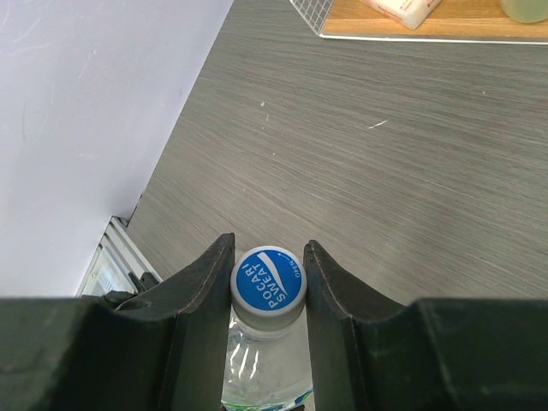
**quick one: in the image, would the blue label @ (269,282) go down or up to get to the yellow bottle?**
Up.

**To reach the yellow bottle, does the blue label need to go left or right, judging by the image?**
Right.

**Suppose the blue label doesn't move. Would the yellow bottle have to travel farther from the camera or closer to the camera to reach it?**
Closer.

